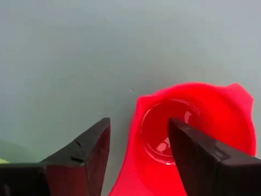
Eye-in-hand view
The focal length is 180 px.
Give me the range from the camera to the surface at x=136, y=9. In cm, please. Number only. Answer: 15.6
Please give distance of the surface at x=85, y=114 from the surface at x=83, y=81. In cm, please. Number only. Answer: 2.8
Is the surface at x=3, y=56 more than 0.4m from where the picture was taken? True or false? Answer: false
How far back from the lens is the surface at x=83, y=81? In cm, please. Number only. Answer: 15.4
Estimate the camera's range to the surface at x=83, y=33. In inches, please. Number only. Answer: 6.0
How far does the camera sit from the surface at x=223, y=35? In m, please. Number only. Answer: 0.163
